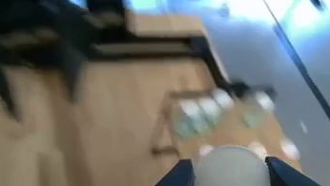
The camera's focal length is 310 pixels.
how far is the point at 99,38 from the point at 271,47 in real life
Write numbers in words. two thousand two hundred ninety-five millimetres
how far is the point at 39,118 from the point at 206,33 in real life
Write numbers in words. four hundred ninety-six millimetres
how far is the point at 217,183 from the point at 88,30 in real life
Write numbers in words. two hundred forty-eight millimetres
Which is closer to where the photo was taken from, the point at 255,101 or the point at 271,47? the point at 255,101
